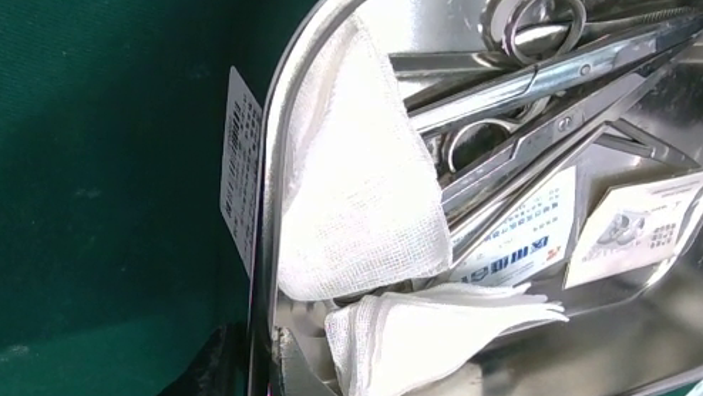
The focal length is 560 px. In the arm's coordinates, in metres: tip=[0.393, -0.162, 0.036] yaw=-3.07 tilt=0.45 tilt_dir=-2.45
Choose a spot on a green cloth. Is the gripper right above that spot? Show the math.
Green cloth: pixel (27, 46)
Spot straight below the gripper: (241, 300)
Error right in the image ≈ -0.041 m
Error up in the image ≈ 0.074 m
Image right, in the arm's axes = (cos(yaw), sin(yaw)) = (cos(-3.07), sin(-3.07)) = (-0.997, -0.072)
Image up, in the arm's axes = (-sin(yaw), cos(yaw)) = (0.072, -0.997)
Move = error right · image right + error up · image up = -0.041 · (-0.997, -0.072) + 0.074 · (0.072, -0.997) = (0.046, -0.071) m
Target = tip + move = (0.393, -0.162) + (0.046, -0.071) = (0.439, -0.233) m
Length of the move = √(0.046² + (-0.071)²) = 0.085 m
Lined up (within 0.02 m)? 0.085 ≥ 0.02, so no
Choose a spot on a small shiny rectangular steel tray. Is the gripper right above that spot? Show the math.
Small shiny rectangular steel tray: pixel (651, 331)
Spot straight below the gripper: (241, 300)
Error right in the image ≈ 0.186 m
Error up in the image ≈ -0.064 m
Image right, in the arm's axes = (cos(yaw), sin(yaw)) = (cos(-3.07), sin(-3.07)) = (-0.997, -0.072)
Image up, in the arm's axes = (-sin(yaw), cos(yaw)) = (0.072, -0.997)
Move = error right · image right + error up · image up = 0.186 · (-0.997, -0.072) + (-0.064) · (0.072, -0.997) = (-0.190, 0.050) m
Target = tip + move = (0.393, -0.162) + (-0.190, 0.050) = (0.203, -0.112) m
Length of the move = √((-0.190)² + 0.050²) = 0.196 m
Lined up (within 0.02 m)? 0.196 ≥ 0.02, so no
